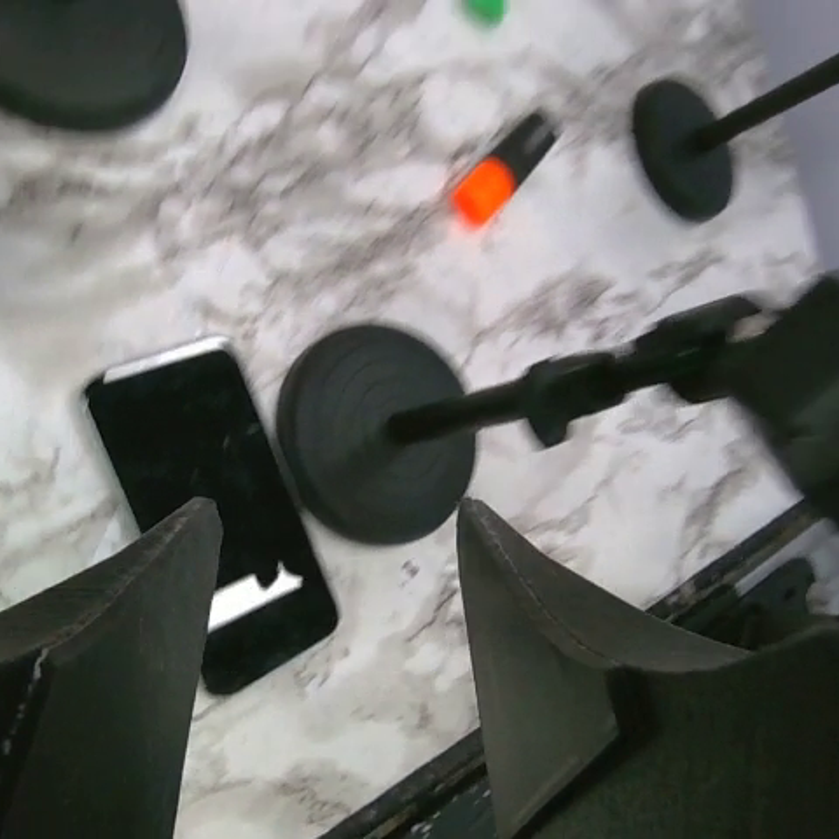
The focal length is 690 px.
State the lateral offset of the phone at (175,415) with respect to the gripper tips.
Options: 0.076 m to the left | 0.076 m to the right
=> 0.076 m to the left
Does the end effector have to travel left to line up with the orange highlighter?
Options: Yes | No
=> No
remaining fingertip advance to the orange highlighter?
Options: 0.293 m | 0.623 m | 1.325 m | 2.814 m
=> 0.293 m
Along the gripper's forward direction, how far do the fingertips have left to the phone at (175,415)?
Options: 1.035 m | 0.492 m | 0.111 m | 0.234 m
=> 0.111 m
